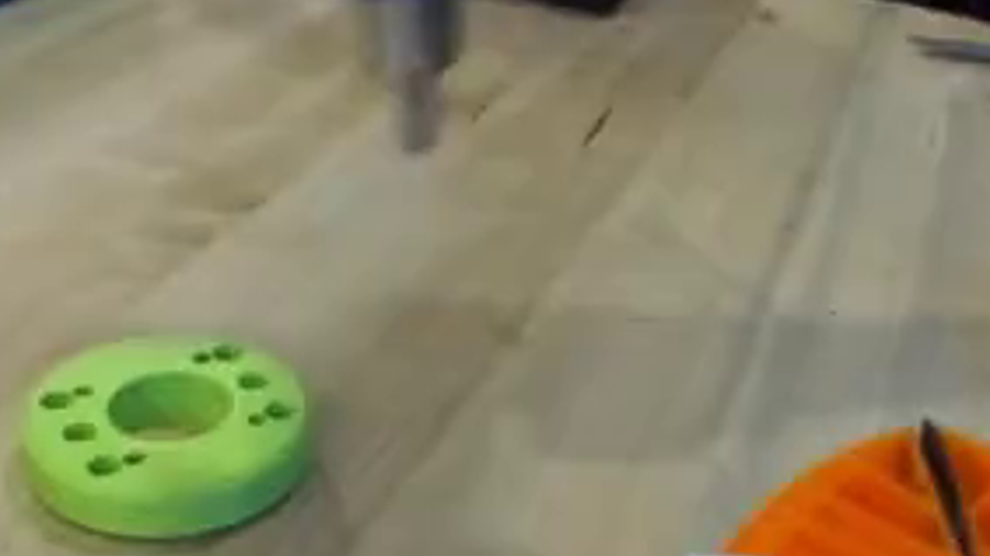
- the lime-green disc - width: 0.089 m
